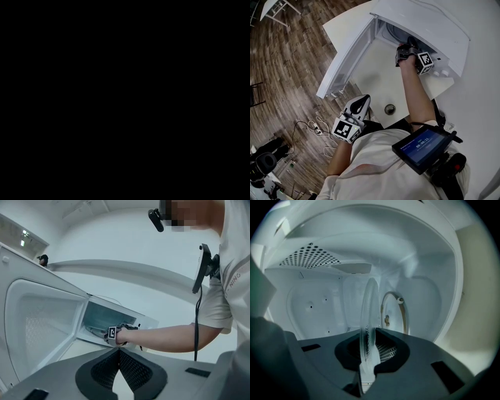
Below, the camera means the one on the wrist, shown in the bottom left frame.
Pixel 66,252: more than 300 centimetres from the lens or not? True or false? false
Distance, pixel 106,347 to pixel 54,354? 29.0 centimetres
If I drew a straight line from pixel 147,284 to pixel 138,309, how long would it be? 28.9 centimetres
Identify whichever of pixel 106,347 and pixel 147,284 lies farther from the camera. pixel 147,284
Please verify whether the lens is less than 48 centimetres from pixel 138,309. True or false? false
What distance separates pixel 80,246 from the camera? 108.2 centimetres
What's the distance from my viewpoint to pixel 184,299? 68.5 centimetres
